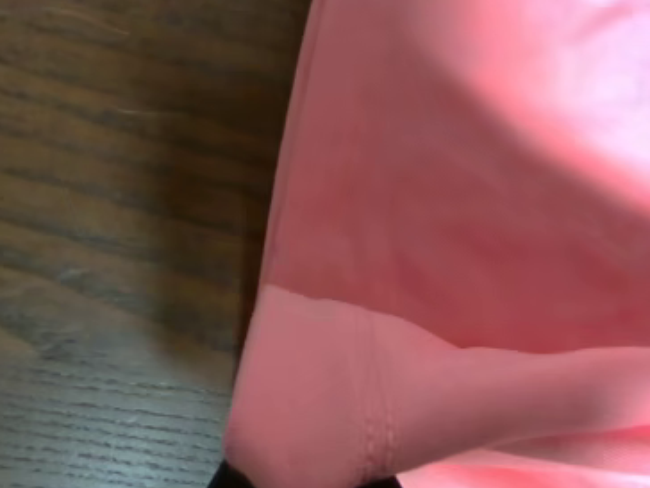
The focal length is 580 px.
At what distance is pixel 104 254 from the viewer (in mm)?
151

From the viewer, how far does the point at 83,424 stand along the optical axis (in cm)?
15.2

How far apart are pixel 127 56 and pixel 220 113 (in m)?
0.03

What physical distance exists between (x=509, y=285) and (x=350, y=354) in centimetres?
4.9

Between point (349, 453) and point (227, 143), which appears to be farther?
point (227, 143)

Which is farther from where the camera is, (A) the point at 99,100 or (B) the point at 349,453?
(A) the point at 99,100

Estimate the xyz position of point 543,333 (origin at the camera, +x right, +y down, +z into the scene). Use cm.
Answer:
(6.1, 2.5, 16.7)

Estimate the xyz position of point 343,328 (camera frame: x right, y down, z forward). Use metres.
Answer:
(0.005, 0.022, 0.159)

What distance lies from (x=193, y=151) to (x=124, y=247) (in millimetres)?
32

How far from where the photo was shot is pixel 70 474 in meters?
0.15

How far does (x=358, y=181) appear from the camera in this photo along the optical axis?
0.16 meters

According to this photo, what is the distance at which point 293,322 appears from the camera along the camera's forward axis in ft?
0.52

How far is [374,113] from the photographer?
0.16m

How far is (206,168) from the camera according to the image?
0.15 metres

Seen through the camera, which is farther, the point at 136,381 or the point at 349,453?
the point at 136,381

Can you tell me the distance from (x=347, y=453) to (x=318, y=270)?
8.8cm

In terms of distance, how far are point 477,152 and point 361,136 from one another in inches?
1.30

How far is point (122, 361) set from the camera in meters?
0.15

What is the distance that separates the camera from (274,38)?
15.7 cm

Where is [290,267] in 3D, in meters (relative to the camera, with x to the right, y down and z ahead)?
(-0.010, 0.006, 0.157)
